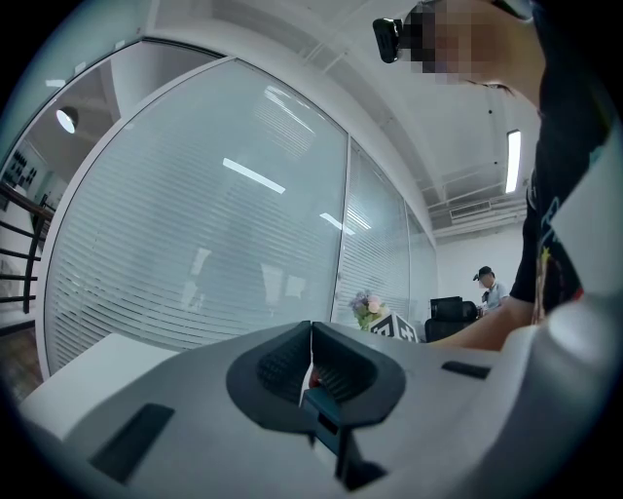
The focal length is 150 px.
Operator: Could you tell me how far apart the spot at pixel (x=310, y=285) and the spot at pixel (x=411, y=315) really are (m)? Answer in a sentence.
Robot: The straight-line distance between the spot at pixel (x=310, y=285) and the spot at pixel (x=411, y=315) is 1.43 m.
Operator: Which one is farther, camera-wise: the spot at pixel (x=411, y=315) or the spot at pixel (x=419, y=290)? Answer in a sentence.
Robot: Between the spot at pixel (x=411, y=315) and the spot at pixel (x=419, y=290), the object deeper in the scene is the spot at pixel (x=419, y=290).
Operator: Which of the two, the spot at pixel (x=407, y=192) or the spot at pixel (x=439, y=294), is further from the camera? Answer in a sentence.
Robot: In this photo, of the spot at pixel (x=407, y=192) and the spot at pixel (x=439, y=294), the more distant one is the spot at pixel (x=439, y=294).
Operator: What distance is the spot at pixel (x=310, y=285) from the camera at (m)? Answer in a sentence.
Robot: The z-distance from the camera to the spot at pixel (x=310, y=285) is 0.61 m.
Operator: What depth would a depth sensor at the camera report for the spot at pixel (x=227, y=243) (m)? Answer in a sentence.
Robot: The range from the camera to the spot at pixel (x=227, y=243) is 0.44 m.
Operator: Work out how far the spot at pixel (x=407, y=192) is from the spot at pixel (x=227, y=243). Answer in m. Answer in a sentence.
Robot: distance from the spot at pixel (x=407, y=192) to the spot at pixel (x=227, y=243) is roughly 2.41 m
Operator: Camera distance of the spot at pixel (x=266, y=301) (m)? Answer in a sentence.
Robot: Relative to the camera, the spot at pixel (x=266, y=301) sits at a depth of 0.49 m.
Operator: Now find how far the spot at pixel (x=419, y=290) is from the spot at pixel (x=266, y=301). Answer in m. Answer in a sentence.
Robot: The direct distance between the spot at pixel (x=266, y=301) and the spot at pixel (x=419, y=290) works out to 1.92 m.
